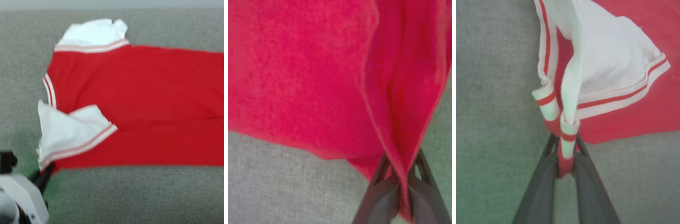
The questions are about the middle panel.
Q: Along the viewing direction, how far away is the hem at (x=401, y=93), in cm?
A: 10.0 cm
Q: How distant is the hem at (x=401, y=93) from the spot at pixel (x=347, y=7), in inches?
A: 1.8 in
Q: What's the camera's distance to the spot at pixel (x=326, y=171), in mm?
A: 126 mm
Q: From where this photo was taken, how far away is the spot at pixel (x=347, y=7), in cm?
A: 10.9 cm
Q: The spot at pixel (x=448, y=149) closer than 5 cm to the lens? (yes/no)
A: no
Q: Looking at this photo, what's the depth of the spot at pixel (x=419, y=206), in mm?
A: 64 mm
